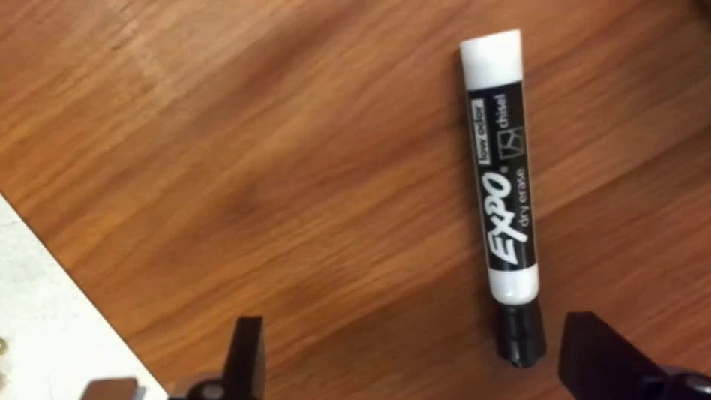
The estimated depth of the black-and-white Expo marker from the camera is 18.9 centimeters.
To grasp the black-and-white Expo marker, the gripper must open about 1.7 centimeters.
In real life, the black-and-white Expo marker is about 12.3 centimeters long.
